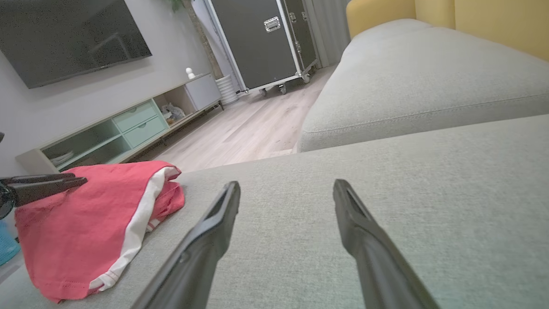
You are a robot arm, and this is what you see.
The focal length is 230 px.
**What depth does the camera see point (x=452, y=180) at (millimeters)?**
197 millimeters

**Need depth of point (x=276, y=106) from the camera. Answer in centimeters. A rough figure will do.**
233 centimeters

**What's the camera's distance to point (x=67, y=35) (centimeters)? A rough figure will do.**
191 centimeters

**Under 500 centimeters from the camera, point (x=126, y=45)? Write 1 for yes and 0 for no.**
1

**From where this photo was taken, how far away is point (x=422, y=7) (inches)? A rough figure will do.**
69 inches

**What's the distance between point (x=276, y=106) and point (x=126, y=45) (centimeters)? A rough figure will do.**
159 centimeters

